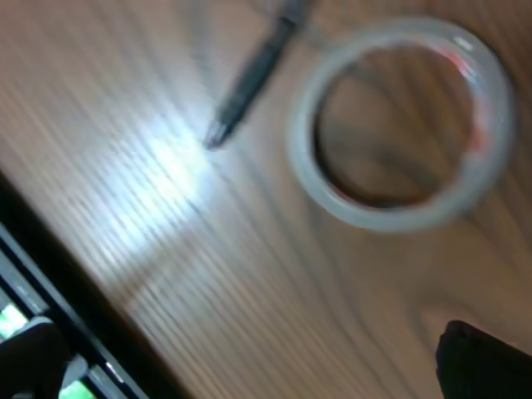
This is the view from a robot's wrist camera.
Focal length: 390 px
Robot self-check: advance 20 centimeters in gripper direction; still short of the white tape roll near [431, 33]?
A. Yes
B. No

B

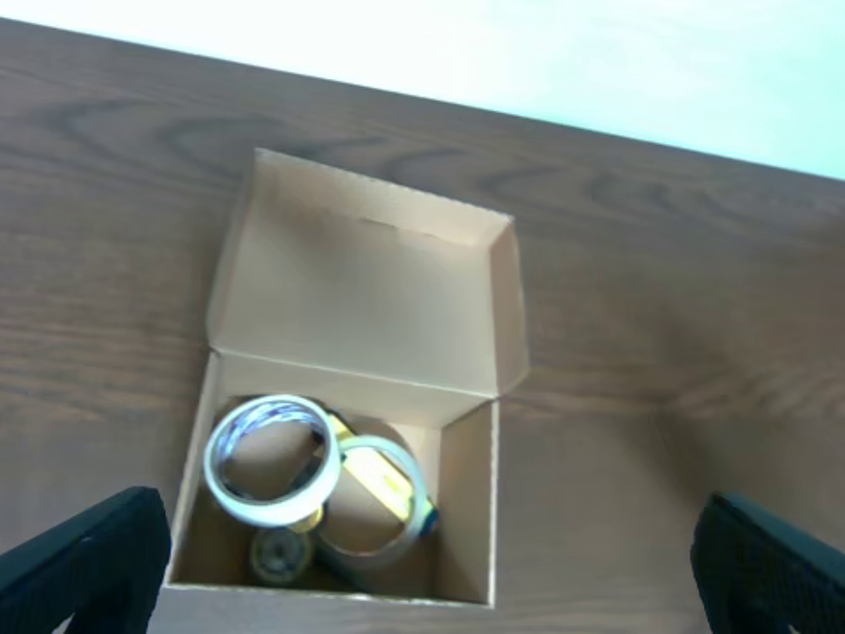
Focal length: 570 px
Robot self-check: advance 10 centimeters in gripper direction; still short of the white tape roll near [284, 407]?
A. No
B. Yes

B

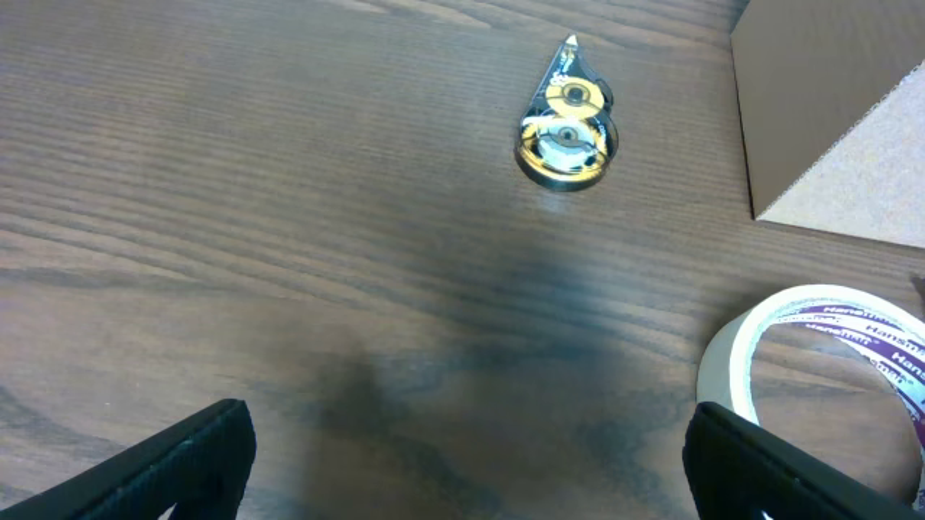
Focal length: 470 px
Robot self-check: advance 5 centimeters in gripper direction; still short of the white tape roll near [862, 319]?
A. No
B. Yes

B

